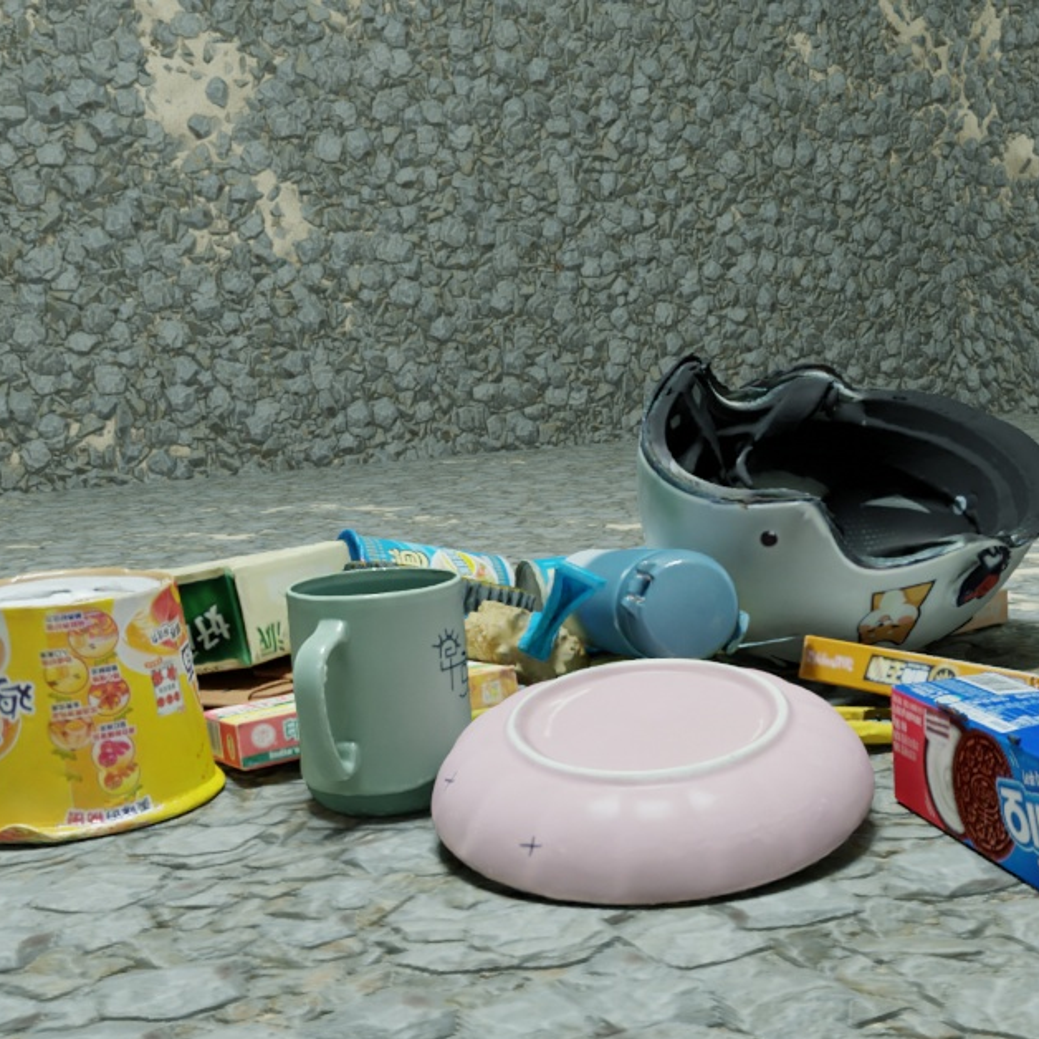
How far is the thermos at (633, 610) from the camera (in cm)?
86.7
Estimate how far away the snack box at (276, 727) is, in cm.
82.2
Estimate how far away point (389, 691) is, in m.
0.67
